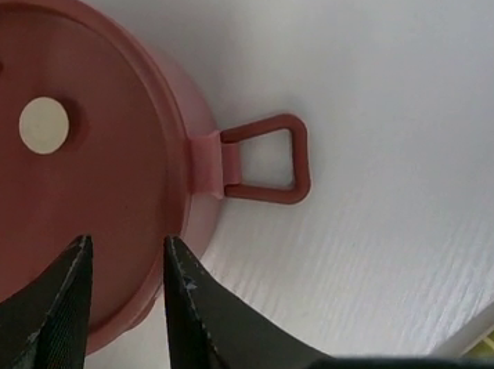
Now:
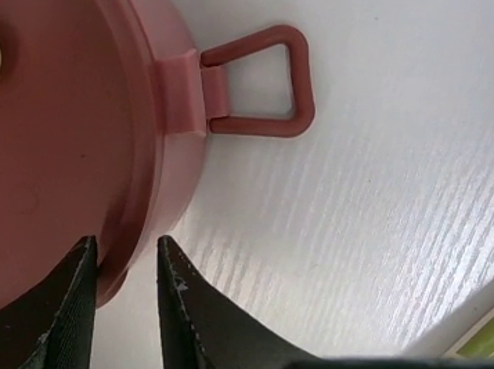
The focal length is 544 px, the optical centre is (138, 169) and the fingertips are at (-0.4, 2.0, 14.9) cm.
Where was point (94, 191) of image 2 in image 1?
[133, 236]
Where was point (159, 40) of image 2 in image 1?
[191, 121]
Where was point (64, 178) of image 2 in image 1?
[109, 225]
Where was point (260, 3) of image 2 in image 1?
[270, 96]
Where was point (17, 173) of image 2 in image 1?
[72, 218]
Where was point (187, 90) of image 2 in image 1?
[210, 161]
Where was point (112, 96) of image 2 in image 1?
[153, 162]
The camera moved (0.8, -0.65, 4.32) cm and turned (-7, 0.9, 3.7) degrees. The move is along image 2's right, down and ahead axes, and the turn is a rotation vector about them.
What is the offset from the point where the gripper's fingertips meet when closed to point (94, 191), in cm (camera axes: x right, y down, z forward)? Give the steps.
Match in image 1: (133, 236)
Lens distortion: small
With the camera's turn undone = (133, 236) rotated by (7, -0.9, -3.7) degrees = (127, 170)
Shift in x = 127 - 94 = 33 px
Pixels from centre = 127 - 138 = -11 px
Depth = (focal length · move right - pixels from centre · move ahead) / shift = (544 · 0.8 - (-11) · 4.32) / 33 = (435.2 - (-47.52)) / 33 = 482.72 / 33 = 14.6 cm
Right of the camera = (x - centre x) · depth / focal length = (94 - 138) · 14.6 / 544 = -1.2 cm
Down from the camera = (y - centre y) · depth / focal length = (191 - 169) · 14.6 / 544 = 0.6 cm
Offset = (right, down, depth) - fingertips = (-1.2, 0.6, 14.6) - (-0.4, 2.0, 14.9) = (-0.8, -1.4, -0.3) cm
If I closed now, would that point be between the fingertips? maybe
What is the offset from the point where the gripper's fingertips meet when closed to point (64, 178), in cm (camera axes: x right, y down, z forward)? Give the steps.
Match in image 1: (109, 225)
Lens distortion: small
With the camera's turn undone = (109, 225) rotated by (7, -0.9, -3.7) degrees = (102, 160)
Shift in x = 102 - 64 = 38 px
Pixels from centre = 102 - 138 = -36 px
Depth = (focal length · move right - pixels from centre · move ahead) / shift = (544 · 0.8 - (-36) · 4.32) / 38 = (435.2 - (-155.52)) / 38 = 590.72 / 38 = 15.5 cm
Right of the camera = (x - centre x) · depth / focal length = (64 - 138) · 15.5 / 544 = -2.1 cm
Down from the camera = (y - centre y) · depth / focal length = (178 - 169) · 15.5 / 544 = 0.3 cm
Offset = (right, down, depth) - fingertips = (-2.1, 0.3, 15.5) - (-0.4, 2.0, 14.9) = (-1.7, -1.7, 0.6) cm
If I closed now, would that point be between the fingertips? no
